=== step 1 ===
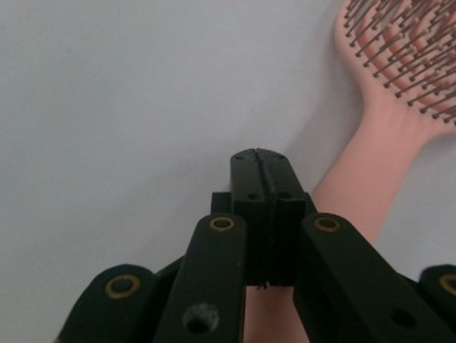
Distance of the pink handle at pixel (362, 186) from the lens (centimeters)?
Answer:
about 9.6 centimetres
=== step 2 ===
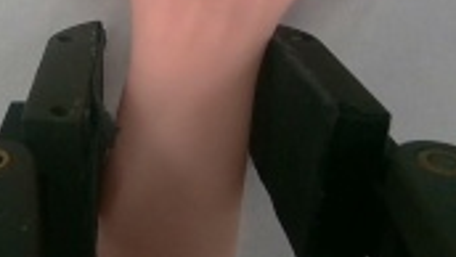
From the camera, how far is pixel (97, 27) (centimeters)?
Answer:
about 9.7 centimetres
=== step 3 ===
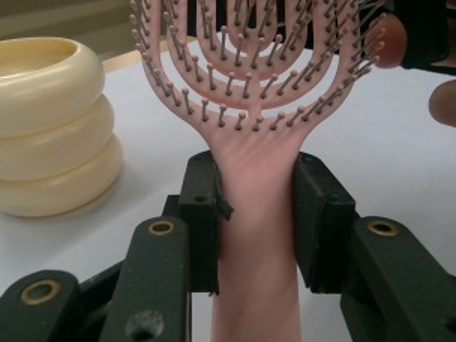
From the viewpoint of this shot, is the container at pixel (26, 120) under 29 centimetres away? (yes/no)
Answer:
yes
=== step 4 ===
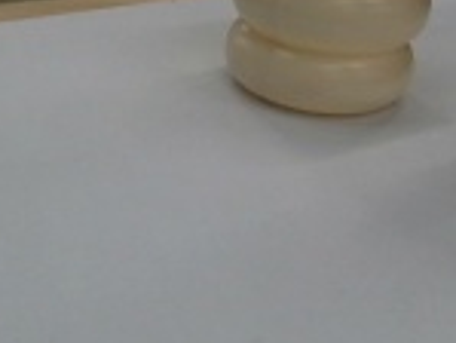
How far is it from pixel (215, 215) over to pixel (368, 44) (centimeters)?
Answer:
about 12.7 centimetres
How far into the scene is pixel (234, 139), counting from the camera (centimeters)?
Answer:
about 31.3 centimetres
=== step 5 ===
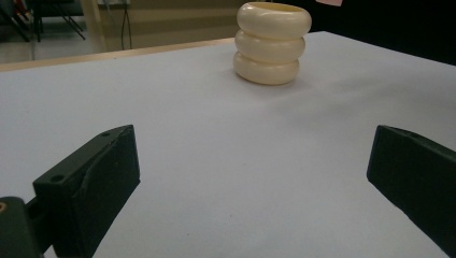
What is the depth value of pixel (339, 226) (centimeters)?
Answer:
about 15.8 centimetres
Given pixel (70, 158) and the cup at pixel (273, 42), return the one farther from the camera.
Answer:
the cup at pixel (273, 42)
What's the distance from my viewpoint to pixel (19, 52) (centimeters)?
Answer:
about 222.2 centimetres
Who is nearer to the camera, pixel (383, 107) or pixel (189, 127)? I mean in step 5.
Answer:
pixel (189, 127)
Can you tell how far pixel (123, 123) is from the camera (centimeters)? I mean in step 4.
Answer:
about 31.8 centimetres
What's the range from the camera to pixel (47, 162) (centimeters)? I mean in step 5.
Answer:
about 18.7 centimetres
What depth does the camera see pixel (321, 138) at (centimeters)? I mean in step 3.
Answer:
about 29.9 centimetres
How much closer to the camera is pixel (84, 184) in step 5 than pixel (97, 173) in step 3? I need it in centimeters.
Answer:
16.2 centimetres
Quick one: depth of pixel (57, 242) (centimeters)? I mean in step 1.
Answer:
about 10.9 centimetres
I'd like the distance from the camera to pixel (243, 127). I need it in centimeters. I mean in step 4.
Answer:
about 32.5 centimetres
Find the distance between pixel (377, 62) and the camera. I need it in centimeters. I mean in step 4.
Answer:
about 33.5 centimetres
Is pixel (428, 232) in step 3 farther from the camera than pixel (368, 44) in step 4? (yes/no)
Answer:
no
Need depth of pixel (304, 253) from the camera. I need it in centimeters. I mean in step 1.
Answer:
about 7.2 centimetres
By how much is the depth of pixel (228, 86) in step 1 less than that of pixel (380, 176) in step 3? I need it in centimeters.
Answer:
13.3 centimetres
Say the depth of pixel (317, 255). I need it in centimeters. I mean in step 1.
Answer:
about 6.4 centimetres
